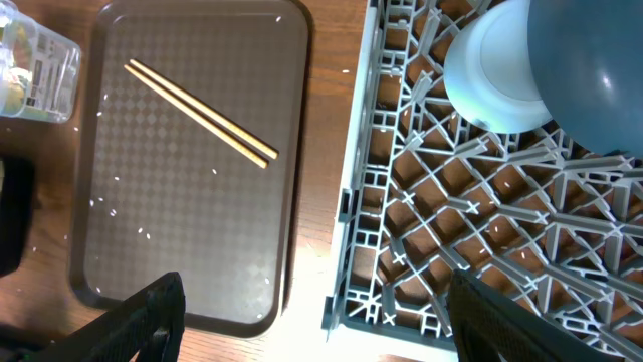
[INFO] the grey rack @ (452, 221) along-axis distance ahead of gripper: 0.234 meters.
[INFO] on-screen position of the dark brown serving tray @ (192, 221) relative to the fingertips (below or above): Above.
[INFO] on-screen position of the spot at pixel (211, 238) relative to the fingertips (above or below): Above.
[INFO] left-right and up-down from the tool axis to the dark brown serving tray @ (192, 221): 0.162 meters to the left, then 0.149 meters down.
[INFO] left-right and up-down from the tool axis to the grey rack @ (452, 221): 0.145 meters to the right, then 0.119 meters down.
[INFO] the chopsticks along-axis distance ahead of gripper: 0.334 meters.
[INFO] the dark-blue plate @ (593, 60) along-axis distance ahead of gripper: 0.173 meters.
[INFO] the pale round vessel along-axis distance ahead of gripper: 0.203 meters.
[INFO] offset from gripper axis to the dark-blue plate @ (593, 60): 0.194 meters to the right, then 0.052 meters up.
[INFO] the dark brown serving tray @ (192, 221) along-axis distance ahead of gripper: 0.280 meters.
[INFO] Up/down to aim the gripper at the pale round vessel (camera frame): Up.
